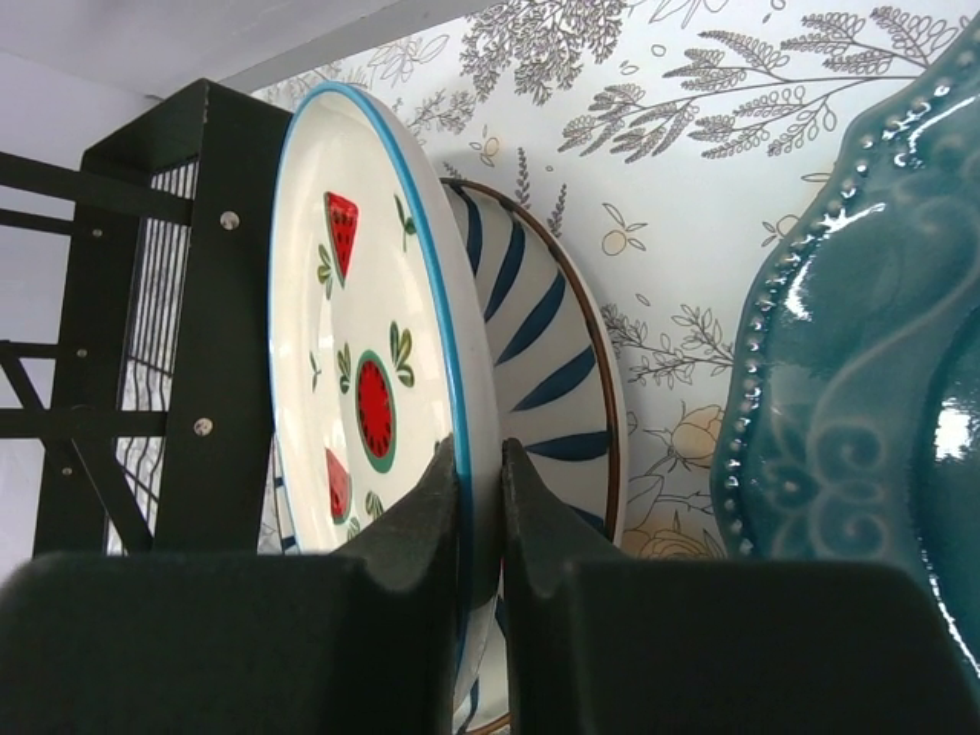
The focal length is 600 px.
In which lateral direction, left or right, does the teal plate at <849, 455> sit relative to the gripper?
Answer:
right
